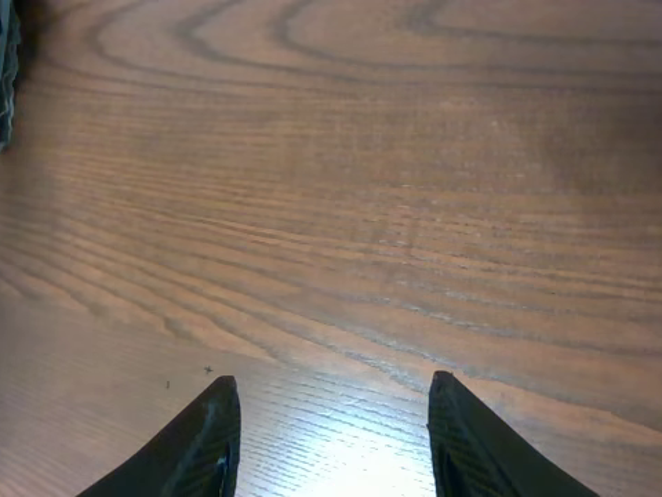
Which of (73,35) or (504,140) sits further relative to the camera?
(73,35)

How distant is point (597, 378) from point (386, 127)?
7.65 inches

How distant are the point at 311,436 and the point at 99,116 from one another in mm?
329

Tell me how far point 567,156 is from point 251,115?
0.219 metres

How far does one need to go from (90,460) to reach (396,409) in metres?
0.257

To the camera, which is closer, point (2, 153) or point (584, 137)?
point (584, 137)

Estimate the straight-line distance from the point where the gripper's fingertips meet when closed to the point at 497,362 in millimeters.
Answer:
191

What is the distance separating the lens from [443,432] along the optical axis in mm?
83

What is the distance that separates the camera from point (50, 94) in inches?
16.87

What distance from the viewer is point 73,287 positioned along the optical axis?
38.6 centimetres

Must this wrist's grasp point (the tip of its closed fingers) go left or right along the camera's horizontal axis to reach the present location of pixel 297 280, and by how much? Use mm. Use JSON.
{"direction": "left", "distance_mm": 23}

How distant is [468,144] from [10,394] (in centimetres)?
43.9

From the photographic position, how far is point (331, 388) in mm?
292

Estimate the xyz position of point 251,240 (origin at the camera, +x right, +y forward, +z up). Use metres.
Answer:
(-0.058, 0.327, 0.006)

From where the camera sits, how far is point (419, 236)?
28.3 centimetres

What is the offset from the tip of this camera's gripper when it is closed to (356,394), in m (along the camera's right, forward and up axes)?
(0.017, 0.190, -0.058)

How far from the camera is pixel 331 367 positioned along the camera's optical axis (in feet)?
0.962

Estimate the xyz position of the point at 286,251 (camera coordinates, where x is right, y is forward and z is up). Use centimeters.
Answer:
(-3.1, 31.6, -0.2)

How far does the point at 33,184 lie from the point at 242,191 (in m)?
0.234

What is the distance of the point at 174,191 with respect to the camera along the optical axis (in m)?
0.358

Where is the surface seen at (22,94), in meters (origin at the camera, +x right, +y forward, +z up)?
(-0.309, 0.444, 0.154)

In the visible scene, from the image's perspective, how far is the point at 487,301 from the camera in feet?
0.866

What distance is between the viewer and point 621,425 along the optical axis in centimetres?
23.2

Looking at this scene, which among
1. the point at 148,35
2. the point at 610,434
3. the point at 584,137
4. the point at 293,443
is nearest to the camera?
the point at 610,434

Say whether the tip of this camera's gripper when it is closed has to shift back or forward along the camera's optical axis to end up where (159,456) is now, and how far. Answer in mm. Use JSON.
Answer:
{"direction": "back", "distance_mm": 33}

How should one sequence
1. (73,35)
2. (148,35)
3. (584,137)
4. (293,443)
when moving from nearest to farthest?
(584,137)
(293,443)
(148,35)
(73,35)

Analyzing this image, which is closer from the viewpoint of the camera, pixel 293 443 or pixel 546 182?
pixel 546 182
